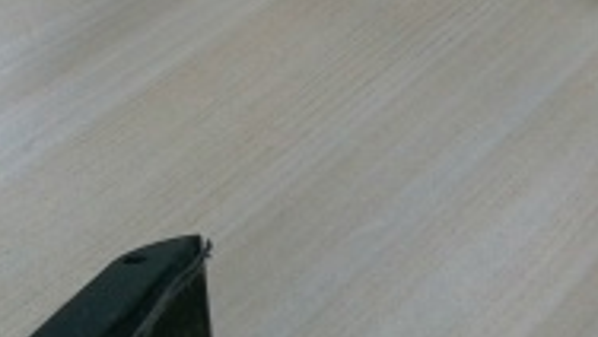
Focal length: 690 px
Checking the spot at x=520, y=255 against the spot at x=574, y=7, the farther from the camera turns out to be the spot at x=574, y=7.
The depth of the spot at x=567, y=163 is 6 inches.
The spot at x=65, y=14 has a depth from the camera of 8 inches.
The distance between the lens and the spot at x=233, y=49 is 8 inches.
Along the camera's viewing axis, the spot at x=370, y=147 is 6 inches out.
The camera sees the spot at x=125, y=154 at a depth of 7 inches.
